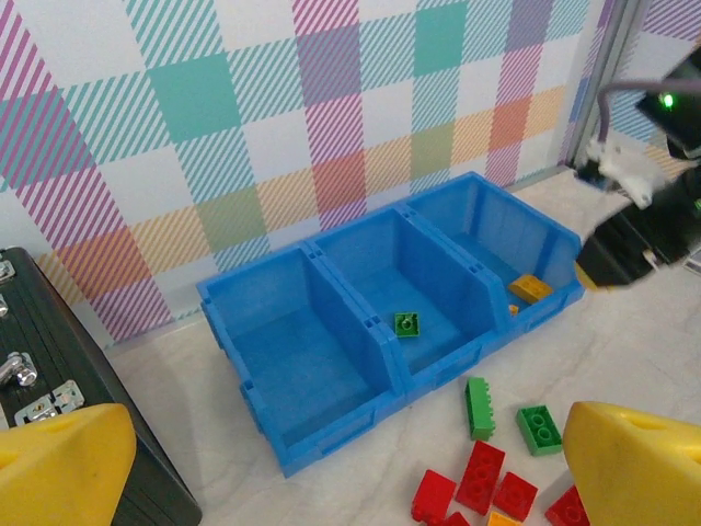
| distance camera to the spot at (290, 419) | 20 in. |
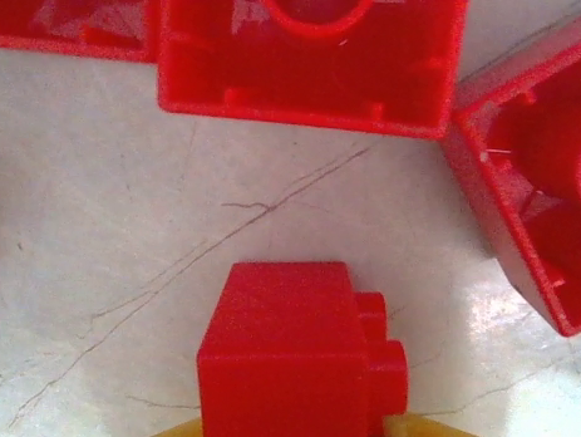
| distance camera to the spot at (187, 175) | 3 in. |
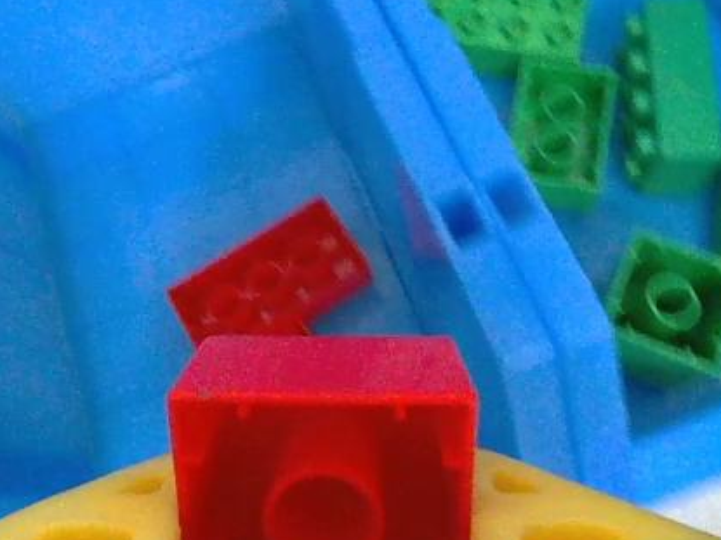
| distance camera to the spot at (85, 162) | 11 in. |
